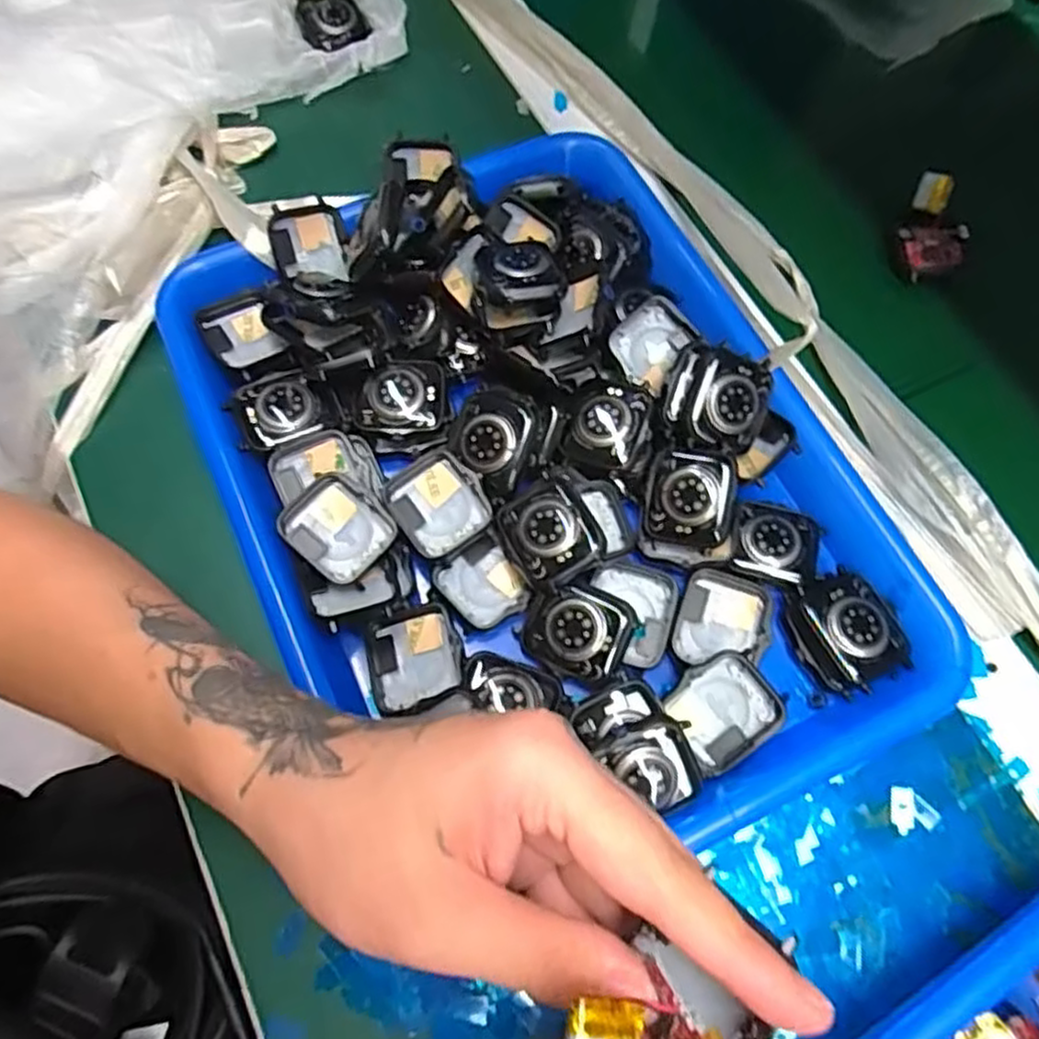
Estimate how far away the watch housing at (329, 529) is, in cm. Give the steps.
Edge pixels: (303, 493), (374, 564)
True size ≈ 4.2 cm
Size in pixels = √((374 - 303)² + (564 - 493)²) = 100 px
Focal length ≈ 730 px
Distance = focal length · true size / size in pixels = 730 · 4.2 / 100 = 30.7 cm
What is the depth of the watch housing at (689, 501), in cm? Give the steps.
Edge pixels: (689, 452), (689, 549)
True size ≈ 4.2 cm
Size in pixels = 549 - 452 = 97 px
Distance = focal length · true size / size in pixels = 730 · 4.2 / 97 = 31.6 cm
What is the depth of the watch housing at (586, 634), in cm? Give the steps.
Edge pixels: (529, 611), (626, 651)
True size ≈ 4.3 cm
Size in pixels = √((626 - 529)² + (651 - 611)²) = 105 px
Distance = focal length · true size / size in pixels = 730 · 4.3 / 105 = 29.9 cm
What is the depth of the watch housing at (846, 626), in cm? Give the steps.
Edge pixels: (811, 579), (867, 691)
True size ≈ 5.3 cm
Size in pixels = √((867 - 811)² + (691 - 579)²) = 125 px
Distance = focal length · true size / size in pixels = 730 · 5.3 / 125 = 31.0 cm
